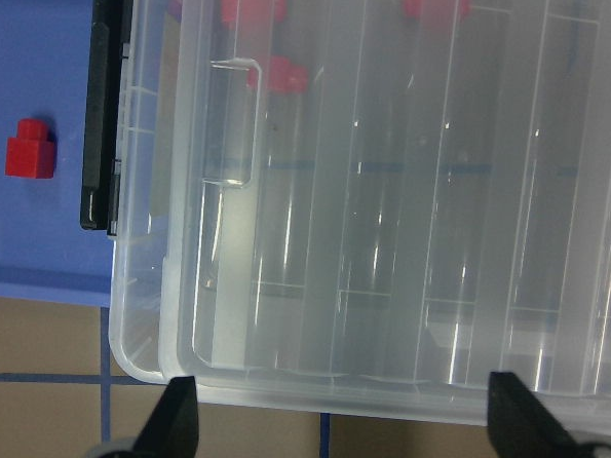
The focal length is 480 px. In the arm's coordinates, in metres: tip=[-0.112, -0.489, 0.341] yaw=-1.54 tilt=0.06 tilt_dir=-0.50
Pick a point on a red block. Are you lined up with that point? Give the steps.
Red block: pixel (31, 152)
Spot straight below the gripper: (306, 249)
Offset right in the image ≈ -0.264 m
Offset up in the image ≈ 0.103 m
Image right, in the arm's axes = (cos(yaw), sin(yaw)) = (cos(-1.54), sin(-1.54)) = (0.031, -1.000)
Image up, in the arm's axes = (-sin(yaw), cos(yaw)) = (1.000, 0.031)
Move = offset right × image right + offset up × image up = -0.264 × (0.031, -1.000) + 0.103 × (1.000, 0.031) = (0.095, 0.267) m
Target = tip + move = (-0.112, -0.489) + (0.095, 0.267) = (-0.017, -0.222) m
Length of the move = √(0.095² + 0.267²) = 0.283 m
Lined up (within 0.02 m)? 0.283 ≥ 0.02, so no
